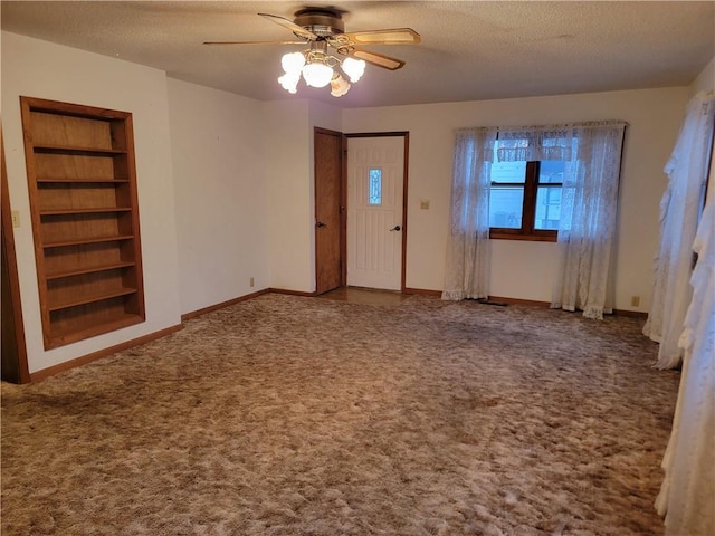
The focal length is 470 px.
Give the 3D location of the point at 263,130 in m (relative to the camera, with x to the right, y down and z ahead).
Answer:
(-1.19, -1.74, 5.95)

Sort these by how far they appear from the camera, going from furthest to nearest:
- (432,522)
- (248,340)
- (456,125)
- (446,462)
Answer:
1. (456,125)
2. (248,340)
3. (446,462)
4. (432,522)

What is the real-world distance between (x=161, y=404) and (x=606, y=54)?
13.3 ft

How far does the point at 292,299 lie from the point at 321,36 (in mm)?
3692

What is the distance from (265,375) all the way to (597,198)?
395 cm

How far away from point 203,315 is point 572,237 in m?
4.20

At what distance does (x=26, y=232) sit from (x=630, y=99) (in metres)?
5.67

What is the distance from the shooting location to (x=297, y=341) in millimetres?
4391

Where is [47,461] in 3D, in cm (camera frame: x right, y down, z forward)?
(-164, 103, 250)

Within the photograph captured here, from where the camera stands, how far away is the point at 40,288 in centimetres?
346

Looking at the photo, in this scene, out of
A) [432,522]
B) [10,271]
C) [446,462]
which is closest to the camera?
[432,522]

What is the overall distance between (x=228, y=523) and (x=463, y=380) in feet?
6.62

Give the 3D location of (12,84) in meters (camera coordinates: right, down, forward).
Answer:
(-2.34, -1.25, 3.20)

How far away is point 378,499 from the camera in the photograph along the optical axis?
7.29 ft

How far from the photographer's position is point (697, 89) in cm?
422

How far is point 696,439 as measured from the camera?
73.5 inches

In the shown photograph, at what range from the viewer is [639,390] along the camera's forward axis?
3361 mm

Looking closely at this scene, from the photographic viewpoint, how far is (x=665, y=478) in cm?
212

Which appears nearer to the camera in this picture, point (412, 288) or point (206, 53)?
point (206, 53)

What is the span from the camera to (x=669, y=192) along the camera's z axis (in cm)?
406

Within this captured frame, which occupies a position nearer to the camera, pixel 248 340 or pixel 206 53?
pixel 206 53

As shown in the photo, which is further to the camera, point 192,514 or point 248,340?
point 248,340

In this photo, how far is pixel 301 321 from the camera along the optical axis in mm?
5023
